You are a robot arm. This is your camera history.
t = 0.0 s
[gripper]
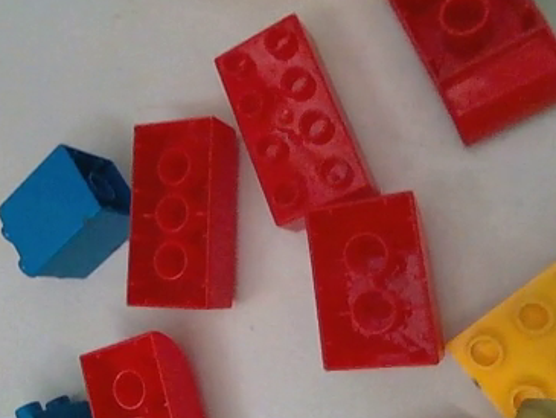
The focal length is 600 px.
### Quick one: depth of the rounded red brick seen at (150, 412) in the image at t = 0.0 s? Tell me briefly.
Roughly 7.6 inches.

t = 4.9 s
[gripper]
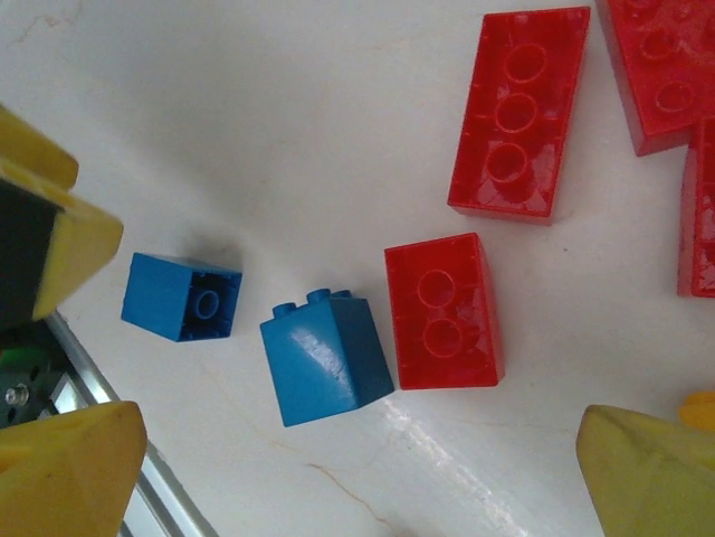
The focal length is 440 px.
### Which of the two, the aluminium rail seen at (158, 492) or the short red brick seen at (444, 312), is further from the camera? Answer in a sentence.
The aluminium rail is the farther one.

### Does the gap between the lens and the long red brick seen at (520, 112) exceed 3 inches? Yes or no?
Yes.

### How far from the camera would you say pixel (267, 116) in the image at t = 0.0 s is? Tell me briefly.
Roughly 7.8 inches from the viewpoint.

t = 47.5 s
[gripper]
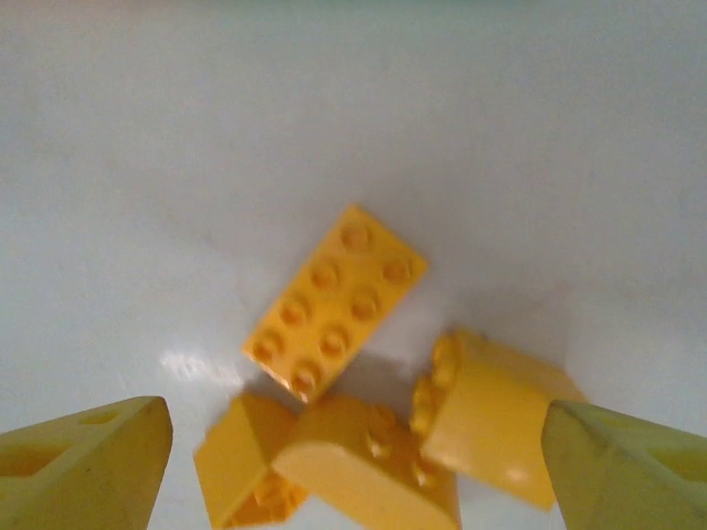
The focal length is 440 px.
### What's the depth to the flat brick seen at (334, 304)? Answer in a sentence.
The depth is 5.5 inches.

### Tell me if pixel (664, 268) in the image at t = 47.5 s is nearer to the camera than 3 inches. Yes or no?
No.

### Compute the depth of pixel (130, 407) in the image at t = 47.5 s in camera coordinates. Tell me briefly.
Approximately 3.3 inches.

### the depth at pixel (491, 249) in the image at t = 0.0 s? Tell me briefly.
Depth: 7.3 inches.

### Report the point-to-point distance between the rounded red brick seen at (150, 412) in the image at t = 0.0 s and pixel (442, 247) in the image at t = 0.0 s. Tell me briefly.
About 4.2 inches.

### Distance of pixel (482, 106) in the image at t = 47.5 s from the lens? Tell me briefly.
Approximately 5.3 inches.

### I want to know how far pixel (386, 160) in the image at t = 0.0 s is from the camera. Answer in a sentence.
I'd say 7.9 inches.

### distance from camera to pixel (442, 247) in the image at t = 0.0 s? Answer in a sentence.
It's roughly 7.5 inches from the lens.

